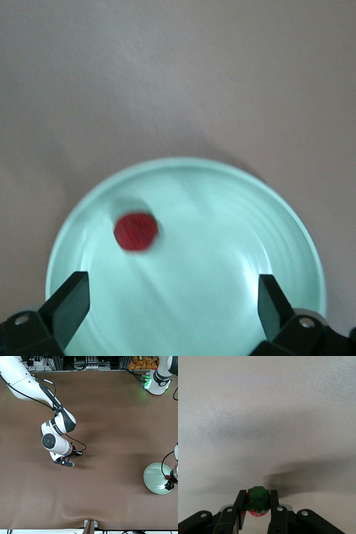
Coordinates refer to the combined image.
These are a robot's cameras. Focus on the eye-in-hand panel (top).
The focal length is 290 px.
How far are the gripper fingertips from the plate at (x=279, y=223) in metres?
=> Roughly 0.093 m.
am I lined up on the strawberry at (x=136, y=231) to within 0.02 m
=> No.
